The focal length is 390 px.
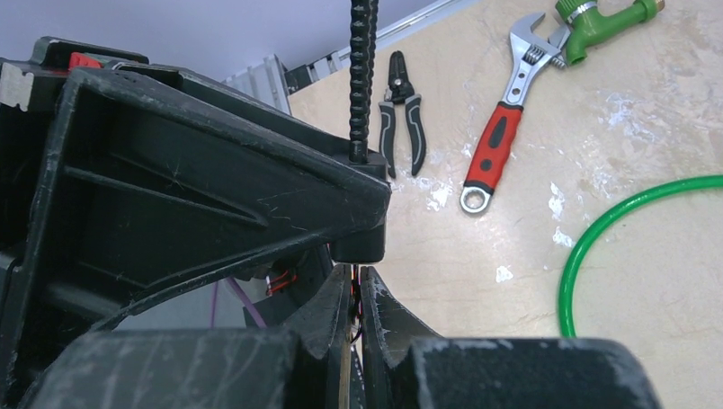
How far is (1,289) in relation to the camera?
96mm

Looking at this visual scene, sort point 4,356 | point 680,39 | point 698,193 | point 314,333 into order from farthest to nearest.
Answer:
point 680,39
point 698,193
point 4,356
point 314,333

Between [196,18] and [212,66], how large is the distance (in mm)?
85

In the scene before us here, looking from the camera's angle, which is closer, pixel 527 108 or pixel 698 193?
pixel 698 193

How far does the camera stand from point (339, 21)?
0.562m

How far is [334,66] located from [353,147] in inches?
19.78

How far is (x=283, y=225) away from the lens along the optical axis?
0.111 m

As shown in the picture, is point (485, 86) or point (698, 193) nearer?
point (698, 193)

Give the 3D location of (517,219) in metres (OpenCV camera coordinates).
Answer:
(0.167, 0.016, 0.418)

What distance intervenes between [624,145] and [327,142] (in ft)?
1.274

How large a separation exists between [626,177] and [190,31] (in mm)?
551

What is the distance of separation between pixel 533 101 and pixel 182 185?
43.6cm

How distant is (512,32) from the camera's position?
0.462 metres

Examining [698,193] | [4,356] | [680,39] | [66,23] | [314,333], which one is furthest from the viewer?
[66,23]

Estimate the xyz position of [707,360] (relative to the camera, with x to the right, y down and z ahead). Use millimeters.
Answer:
(301, 135, 334)

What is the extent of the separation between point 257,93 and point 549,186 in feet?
1.373

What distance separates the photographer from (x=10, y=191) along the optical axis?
99 mm

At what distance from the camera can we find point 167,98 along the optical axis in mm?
94

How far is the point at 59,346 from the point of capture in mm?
117

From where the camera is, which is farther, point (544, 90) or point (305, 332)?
point (544, 90)

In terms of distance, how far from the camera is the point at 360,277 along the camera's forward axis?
0.411 feet

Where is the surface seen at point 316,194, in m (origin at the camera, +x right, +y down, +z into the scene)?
(-0.012, -0.003, 0.109)

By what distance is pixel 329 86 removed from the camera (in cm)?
54.9
